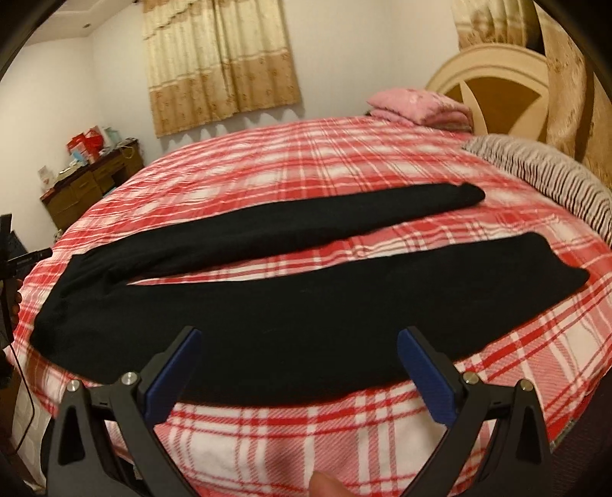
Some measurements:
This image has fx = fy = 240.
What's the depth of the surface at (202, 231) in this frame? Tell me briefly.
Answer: Somewhere near 33.8 cm.
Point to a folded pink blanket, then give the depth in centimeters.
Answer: (417, 107), 82.3 cm
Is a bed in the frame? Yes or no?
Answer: Yes
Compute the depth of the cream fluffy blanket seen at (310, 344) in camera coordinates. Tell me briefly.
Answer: I can't tell, because I don't see any cream fluffy blanket.
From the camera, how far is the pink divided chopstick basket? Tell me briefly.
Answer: I can't spot any pink divided chopstick basket.
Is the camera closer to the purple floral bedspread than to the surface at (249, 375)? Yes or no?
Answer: The camera can't see the purple floral bedspread from here.
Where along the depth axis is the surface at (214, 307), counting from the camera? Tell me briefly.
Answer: Around 22.0 cm.
